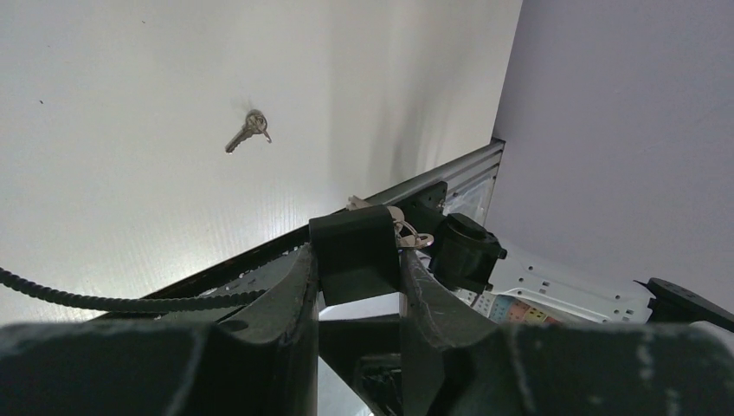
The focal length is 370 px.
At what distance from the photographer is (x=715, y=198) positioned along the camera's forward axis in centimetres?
54.6

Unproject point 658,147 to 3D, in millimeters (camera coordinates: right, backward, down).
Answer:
(449, -573, -95)

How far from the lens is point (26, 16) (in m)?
0.194

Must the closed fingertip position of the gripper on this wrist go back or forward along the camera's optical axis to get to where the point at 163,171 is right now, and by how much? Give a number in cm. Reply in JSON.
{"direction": "forward", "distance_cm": 12.7}

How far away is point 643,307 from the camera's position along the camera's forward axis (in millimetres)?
430

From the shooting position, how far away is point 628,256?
0.656 meters

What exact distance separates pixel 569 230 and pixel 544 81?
0.931 ft

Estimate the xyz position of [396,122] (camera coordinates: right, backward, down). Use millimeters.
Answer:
(34, -464, -107)

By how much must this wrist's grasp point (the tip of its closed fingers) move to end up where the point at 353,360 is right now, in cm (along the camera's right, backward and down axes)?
(-0.6, -4.9, 6.3)

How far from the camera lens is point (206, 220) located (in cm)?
31.9

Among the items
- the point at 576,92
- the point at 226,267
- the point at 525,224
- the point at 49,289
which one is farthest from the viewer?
the point at 525,224

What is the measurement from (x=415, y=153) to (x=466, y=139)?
14.5cm

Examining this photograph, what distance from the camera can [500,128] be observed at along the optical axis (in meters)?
0.735

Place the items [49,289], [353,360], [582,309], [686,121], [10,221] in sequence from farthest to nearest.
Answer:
[686,121] → [582,309] → [49,289] → [10,221] → [353,360]

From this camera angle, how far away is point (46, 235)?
0.237 metres

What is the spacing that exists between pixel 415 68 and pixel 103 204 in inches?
13.77

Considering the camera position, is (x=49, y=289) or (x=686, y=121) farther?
(x=686, y=121)

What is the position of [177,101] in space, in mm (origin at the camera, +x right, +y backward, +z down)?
(-138, -264, -77)

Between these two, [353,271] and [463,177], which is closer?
[353,271]

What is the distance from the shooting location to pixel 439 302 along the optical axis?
0.096m

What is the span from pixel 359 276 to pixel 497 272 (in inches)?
13.95

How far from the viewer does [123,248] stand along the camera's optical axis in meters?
0.277

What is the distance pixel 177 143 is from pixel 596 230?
69.5cm

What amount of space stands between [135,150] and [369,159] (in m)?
0.255

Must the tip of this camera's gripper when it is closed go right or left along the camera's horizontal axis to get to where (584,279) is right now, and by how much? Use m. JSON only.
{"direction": "right", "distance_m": 0.265}

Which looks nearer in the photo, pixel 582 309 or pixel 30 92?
pixel 30 92

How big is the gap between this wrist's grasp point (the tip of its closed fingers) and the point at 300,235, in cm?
27.7
